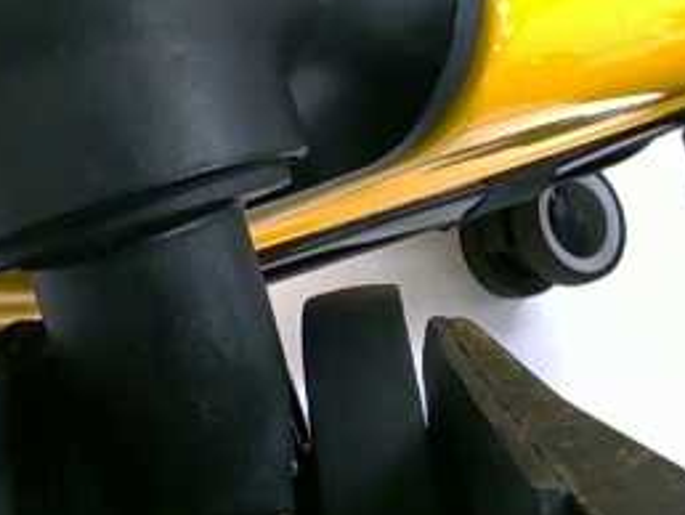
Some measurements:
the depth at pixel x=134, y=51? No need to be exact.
Around 4 in

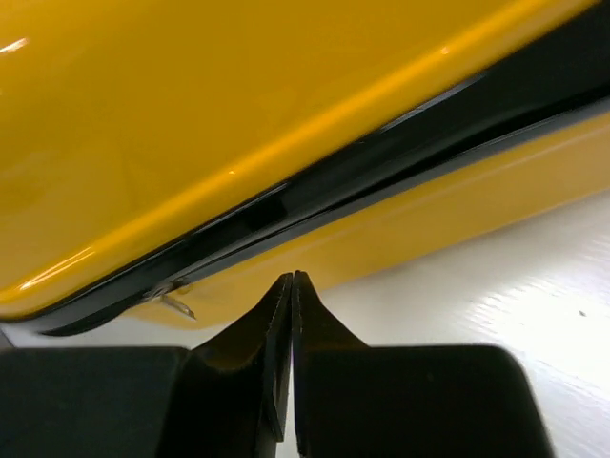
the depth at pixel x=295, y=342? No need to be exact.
Around 3 in

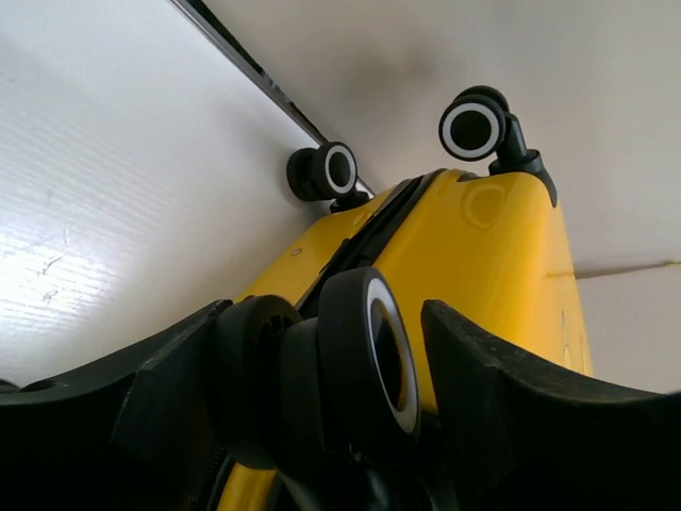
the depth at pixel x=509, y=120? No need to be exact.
Around 12 in

